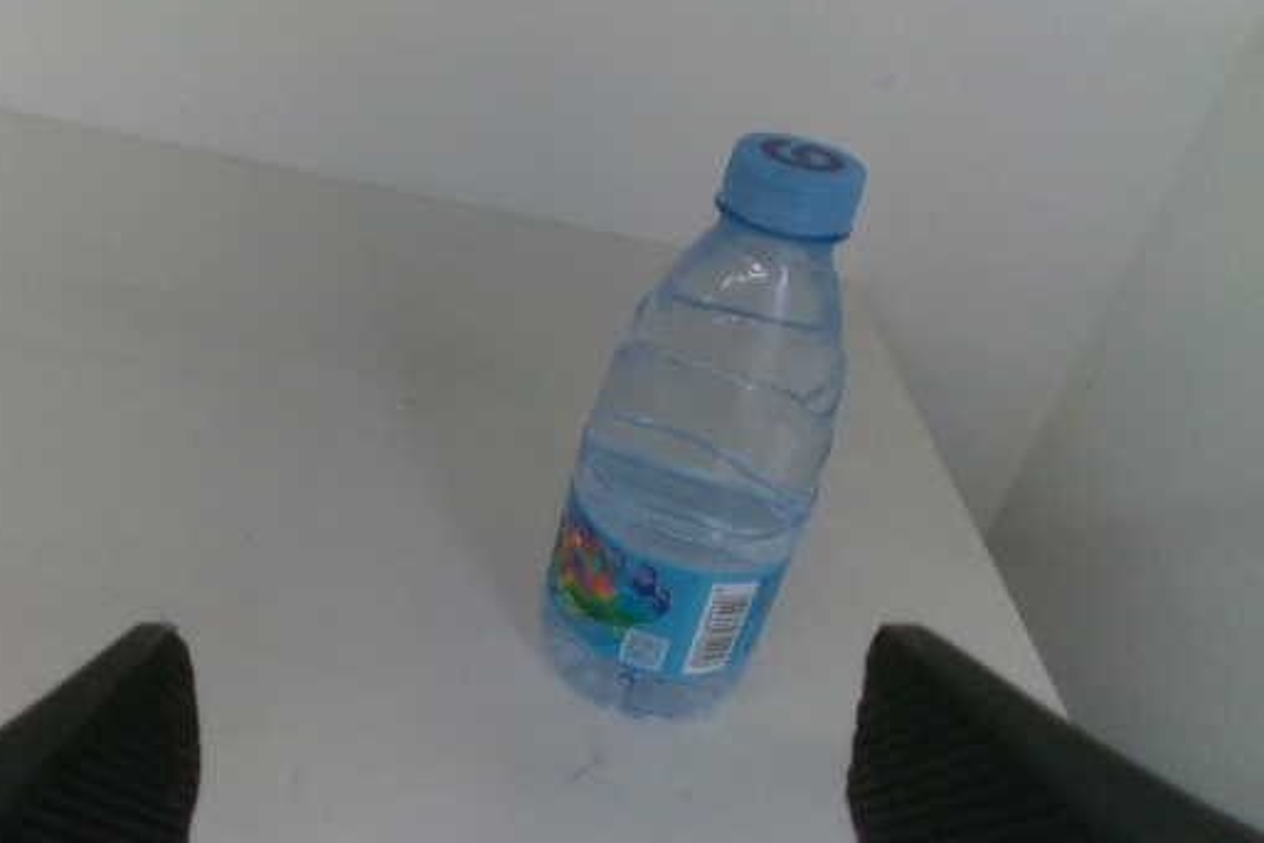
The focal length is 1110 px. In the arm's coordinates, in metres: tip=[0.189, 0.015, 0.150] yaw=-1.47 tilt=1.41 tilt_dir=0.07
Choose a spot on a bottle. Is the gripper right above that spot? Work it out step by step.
Bottle: pixel (708, 427)
Spot straight below the gripper: below the image
Gap right in the image ≈ 0.057 m
Gap up in the image ≈ 0.140 m
Image right, in the arm's axes = (cos(yaw), sin(yaw)) = (cos(-1.47), sin(-1.47)) = (0.101, -0.995)
Image up, in the arm's axes = (-sin(yaw), cos(yaw)) = (0.995, 0.101)
Move = gap right × image right + gap up × image up = 0.057 × (0.101, -0.995) + 0.140 × (0.995, 0.101) = (0.145, -0.043) m
Target = tip + move = (0.189, 0.015) + (0.145, -0.043) = (0.334, -0.028) m
Distance to move = √(0.145² + (-0.043)²) = 0.151 m
Lined up (within 0.02 m)? 0.151 ≥ 0.02, so no
